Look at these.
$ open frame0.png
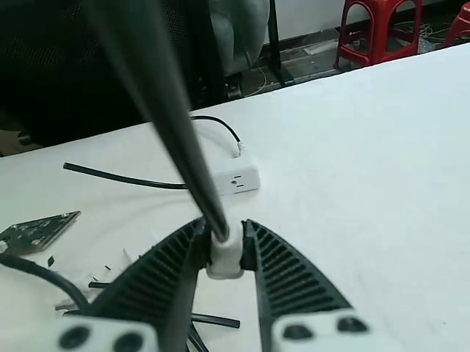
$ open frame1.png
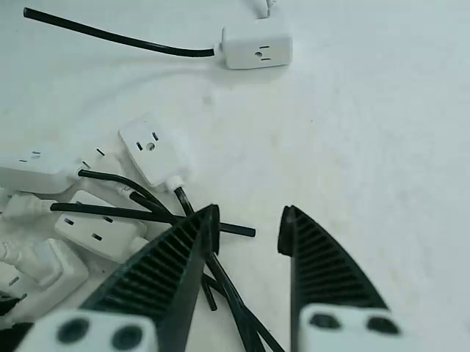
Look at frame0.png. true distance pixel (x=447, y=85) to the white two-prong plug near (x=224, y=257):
37.2 cm
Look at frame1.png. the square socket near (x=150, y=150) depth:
20.8 cm
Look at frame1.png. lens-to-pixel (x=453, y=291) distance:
17.7 cm
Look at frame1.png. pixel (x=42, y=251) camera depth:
19.8 cm
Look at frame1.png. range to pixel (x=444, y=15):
25.0 cm
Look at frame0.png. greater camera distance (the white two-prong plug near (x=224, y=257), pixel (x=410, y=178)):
Pixel (x=410, y=178)
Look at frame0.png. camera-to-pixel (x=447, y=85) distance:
37.5 cm
